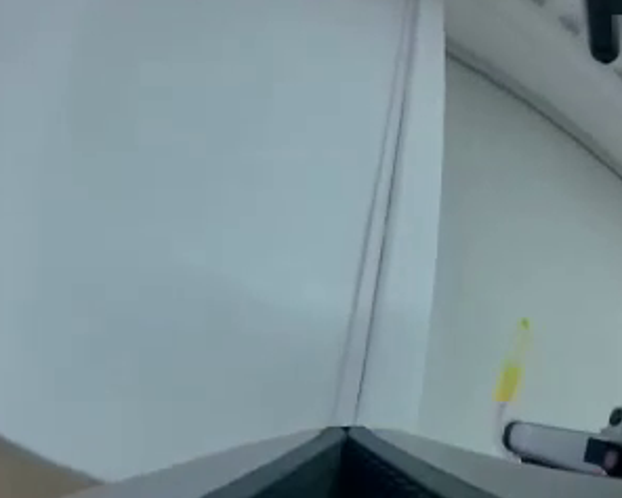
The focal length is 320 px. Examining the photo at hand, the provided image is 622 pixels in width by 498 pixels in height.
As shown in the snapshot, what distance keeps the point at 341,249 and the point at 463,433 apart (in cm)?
56.4

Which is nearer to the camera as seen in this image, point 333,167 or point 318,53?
point 333,167

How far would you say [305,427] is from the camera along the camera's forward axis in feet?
1.379

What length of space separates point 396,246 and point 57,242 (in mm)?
547

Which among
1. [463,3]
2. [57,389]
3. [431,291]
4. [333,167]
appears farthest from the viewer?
[463,3]

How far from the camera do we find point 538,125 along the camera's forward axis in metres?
1.221

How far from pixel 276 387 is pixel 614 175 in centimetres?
211.3

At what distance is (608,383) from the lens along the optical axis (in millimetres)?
829

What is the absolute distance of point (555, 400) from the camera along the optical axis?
2.448 ft

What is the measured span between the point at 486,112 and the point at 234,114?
1.039m

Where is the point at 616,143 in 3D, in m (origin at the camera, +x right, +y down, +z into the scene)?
(1.744, -0.643, 1.323)

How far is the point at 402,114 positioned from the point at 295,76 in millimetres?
258

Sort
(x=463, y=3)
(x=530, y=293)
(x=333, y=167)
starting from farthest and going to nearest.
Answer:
(x=463, y=3), (x=530, y=293), (x=333, y=167)

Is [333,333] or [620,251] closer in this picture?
[333,333]

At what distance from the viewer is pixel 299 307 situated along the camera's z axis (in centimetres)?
48.8

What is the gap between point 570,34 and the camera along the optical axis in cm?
112.6

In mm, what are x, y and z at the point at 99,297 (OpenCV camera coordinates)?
(-309, 67, 418)

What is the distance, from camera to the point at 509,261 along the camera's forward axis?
0.872m

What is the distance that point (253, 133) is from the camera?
1.905ft

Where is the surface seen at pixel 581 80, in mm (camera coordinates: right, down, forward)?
(1317, -867, 1163)

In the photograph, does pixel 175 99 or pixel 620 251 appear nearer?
pixel 175 99

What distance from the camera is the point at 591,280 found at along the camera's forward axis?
3.182 ft

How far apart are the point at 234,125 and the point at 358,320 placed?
0.422 meters
